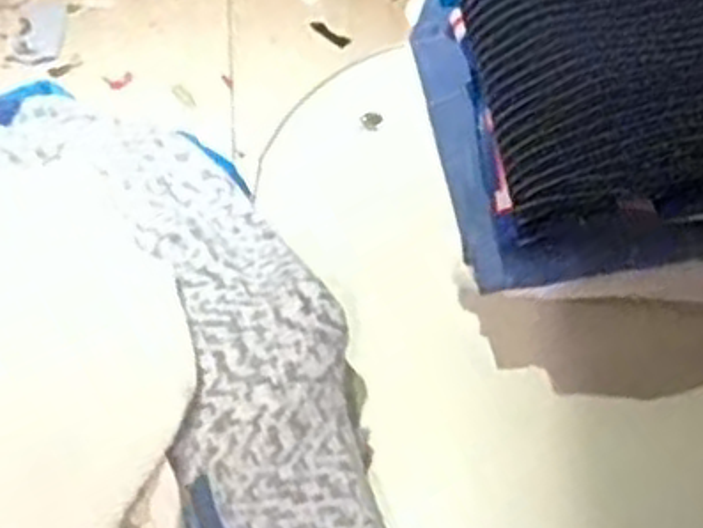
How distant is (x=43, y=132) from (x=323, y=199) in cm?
17.4

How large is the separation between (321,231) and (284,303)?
0.12m

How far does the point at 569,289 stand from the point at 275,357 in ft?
0.55

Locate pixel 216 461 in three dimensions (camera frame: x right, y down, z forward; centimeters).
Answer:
(-6.7, 10.2, 56.7)

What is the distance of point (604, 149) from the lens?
1.850 ft

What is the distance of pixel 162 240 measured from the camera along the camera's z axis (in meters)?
0.66

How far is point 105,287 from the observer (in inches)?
25.36

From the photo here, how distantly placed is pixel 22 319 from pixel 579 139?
0.32m

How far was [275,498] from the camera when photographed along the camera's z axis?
21.88 inches

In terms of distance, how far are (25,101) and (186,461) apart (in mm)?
286

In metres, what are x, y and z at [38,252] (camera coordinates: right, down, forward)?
(-0.177, -0.006, 0.658)

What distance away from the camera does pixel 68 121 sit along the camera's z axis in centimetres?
71.3

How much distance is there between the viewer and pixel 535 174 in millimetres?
572

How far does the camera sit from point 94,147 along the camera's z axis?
70.2 centimetres

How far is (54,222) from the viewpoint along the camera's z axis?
2.204 ft

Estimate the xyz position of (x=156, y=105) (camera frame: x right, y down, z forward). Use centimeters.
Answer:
(-24.9, -20.6, 148.3)

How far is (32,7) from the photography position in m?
1.60
